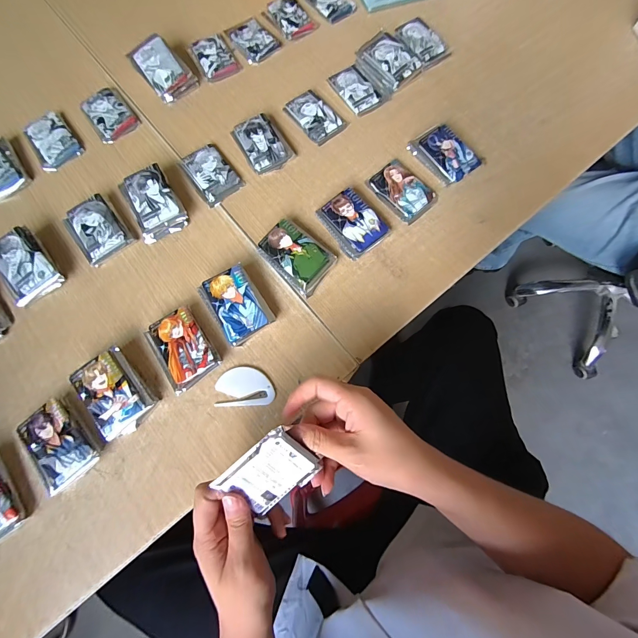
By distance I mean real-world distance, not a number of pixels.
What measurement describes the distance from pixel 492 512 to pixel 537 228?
75.2 centimetres

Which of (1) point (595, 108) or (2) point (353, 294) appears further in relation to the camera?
(1) point (595, 108)

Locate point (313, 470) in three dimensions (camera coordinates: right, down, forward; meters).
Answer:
(-0.006, 0.142, 0.311)

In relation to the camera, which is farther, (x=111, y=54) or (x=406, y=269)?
(x=111, y=54)

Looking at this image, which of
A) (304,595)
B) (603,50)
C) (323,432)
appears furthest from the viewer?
(603,50)

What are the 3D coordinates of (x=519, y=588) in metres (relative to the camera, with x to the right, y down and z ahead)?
(0.189, 0.255, 0.316)

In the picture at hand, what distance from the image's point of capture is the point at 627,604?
283 millimetres

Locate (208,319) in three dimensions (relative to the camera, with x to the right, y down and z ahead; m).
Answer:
(-0.145, 0.000, 0.428)

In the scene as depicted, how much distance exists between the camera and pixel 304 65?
0.54 m

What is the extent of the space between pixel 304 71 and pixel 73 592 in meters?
0.75

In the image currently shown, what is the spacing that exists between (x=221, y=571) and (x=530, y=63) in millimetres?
803

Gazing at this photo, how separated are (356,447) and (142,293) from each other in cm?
34.2

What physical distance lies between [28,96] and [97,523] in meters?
0.67

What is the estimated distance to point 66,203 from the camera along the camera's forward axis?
18.63 inches

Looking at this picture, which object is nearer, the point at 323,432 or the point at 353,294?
the point at 323,432

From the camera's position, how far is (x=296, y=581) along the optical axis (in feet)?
1.62

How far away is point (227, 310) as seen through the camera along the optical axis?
40.4cm

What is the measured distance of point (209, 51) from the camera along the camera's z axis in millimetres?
541

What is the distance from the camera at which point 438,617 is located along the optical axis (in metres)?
0.29

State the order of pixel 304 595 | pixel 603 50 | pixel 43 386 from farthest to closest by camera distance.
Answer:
pixel 603 50
pixel 304 595
pixel 43 386

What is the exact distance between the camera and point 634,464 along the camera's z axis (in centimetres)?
107.4

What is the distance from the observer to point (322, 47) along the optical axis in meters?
0.55

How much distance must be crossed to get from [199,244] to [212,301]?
103 mm
